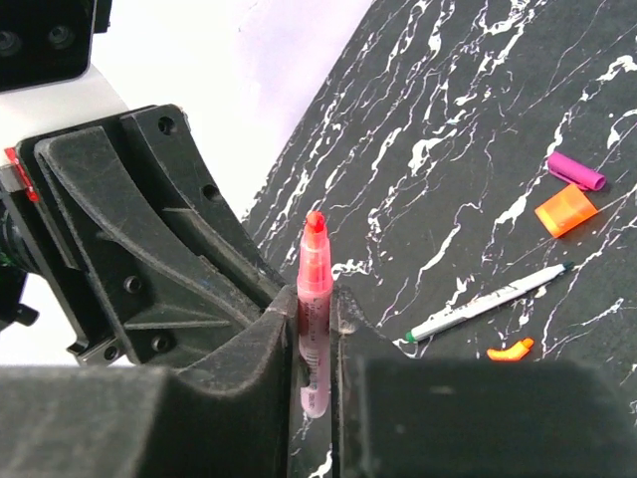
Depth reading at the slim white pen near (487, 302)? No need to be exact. 30 cm
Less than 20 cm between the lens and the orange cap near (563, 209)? nope
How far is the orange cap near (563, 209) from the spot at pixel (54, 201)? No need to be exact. 29 cm
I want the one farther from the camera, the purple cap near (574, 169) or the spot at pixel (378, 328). the spot at pixel (378, 328)
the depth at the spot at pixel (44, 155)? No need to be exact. 15 cm
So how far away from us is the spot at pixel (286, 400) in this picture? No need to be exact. 10 cm
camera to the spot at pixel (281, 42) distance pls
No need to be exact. 61 cm
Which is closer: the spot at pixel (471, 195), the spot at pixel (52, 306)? the spot at pixel (471, 195)
